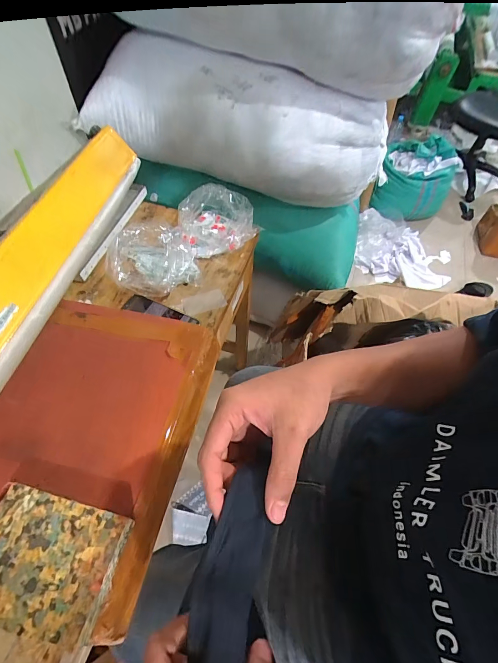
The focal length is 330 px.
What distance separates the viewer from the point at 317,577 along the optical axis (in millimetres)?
393

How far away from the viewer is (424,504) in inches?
11.24

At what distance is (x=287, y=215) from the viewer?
43.79 inches

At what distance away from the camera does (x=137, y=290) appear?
0.689 meters

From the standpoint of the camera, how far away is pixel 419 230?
189.3 centimetres

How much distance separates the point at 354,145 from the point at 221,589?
98.3cm

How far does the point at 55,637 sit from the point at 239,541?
0.661ft

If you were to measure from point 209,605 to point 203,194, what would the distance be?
0.780 metres

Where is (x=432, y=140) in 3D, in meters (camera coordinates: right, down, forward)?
(0.971, -1.015, 1.747)

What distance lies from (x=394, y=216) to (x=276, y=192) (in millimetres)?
1087

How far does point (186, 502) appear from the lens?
1.143m

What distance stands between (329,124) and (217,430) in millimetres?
893

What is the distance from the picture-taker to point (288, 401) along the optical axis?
10.73 inches

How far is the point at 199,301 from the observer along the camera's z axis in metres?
0.707

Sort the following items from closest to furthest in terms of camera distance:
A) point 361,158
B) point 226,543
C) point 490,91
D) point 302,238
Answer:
point 226,543, point 361,158, point 302,238, point 490,91

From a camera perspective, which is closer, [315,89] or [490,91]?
[315,89]

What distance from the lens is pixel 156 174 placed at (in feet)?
3.589

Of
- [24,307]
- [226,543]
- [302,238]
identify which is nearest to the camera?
[24,307]

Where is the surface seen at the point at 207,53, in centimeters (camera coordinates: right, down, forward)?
(-11.2, -75.6, 89.5)

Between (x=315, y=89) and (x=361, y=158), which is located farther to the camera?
(x=361, y=158)

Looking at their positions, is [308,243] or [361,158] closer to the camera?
[361,158]

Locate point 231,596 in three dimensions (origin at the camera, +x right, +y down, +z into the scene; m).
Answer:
(-0.012, 0.182, 0.226)

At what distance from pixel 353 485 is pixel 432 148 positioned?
1919 mm
